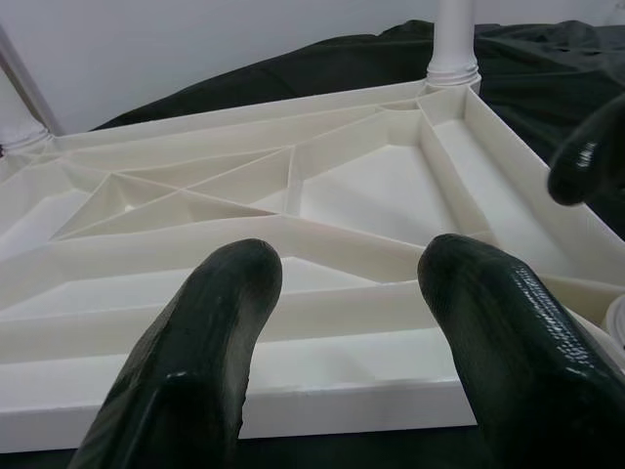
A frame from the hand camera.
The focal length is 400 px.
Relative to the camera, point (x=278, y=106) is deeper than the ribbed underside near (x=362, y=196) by 11.8 cm.
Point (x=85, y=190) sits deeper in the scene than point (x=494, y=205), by 9.2 cm.
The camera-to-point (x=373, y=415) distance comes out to 13.9 cm.
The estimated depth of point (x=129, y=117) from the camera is 46.3 cm.
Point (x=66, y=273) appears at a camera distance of 23.2 cm.
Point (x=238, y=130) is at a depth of 35.0 cm.
